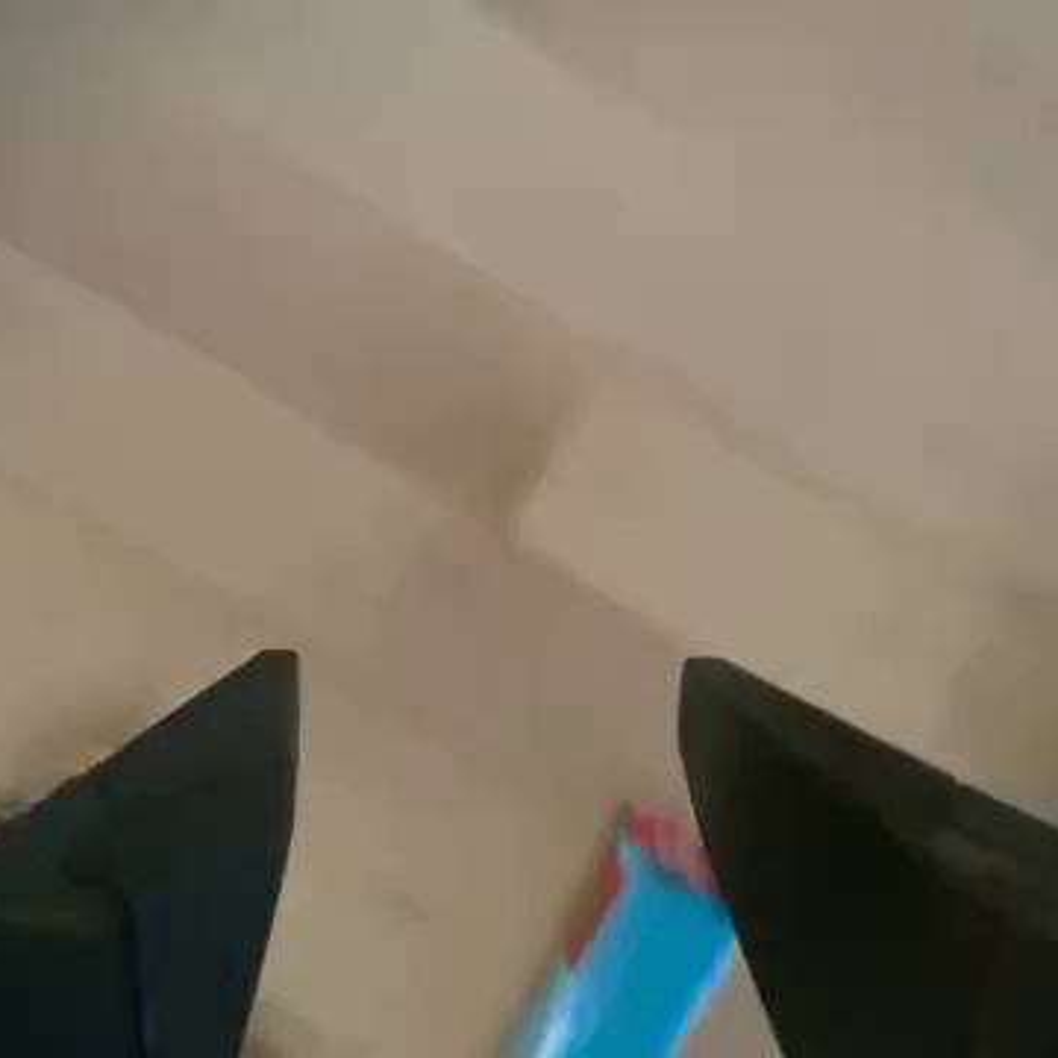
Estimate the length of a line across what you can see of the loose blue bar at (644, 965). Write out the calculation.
True size ≈ 3.7 cm
Endpoints: (572, 929), (713, 1001)
Apparent size = √((713 - 572)² + (1001 - 929)²) = 158 px
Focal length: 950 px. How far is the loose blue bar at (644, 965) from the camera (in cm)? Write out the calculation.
Distance from the camera = focal length · true size / apparent size = 950 · 3.7 / 158 = 22.2 cm
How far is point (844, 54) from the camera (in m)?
0.198
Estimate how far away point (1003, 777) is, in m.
0.230
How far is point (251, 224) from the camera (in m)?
0.212
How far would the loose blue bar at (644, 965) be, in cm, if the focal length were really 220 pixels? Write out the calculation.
Distance from the camera = focal length · true size / apparent size = 220 · 3.7 / 158 = 5.2 cm
